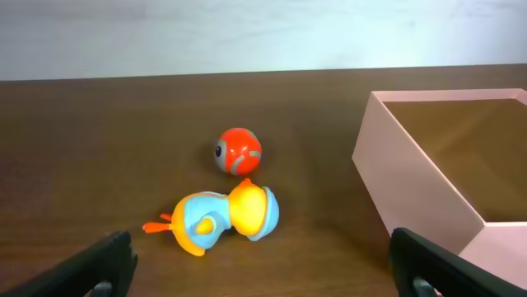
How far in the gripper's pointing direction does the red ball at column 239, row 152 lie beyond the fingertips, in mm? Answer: roughly 206 mm
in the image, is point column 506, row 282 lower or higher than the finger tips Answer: lower
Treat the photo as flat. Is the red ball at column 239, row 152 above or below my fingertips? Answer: above
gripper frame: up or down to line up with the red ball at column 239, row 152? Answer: down
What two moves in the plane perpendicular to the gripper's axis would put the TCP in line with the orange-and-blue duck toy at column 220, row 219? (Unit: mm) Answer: left by 40 mm, down by 89 mm
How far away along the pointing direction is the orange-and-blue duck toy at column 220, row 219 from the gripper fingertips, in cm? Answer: roughly 11.7 cm
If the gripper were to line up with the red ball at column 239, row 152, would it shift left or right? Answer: left
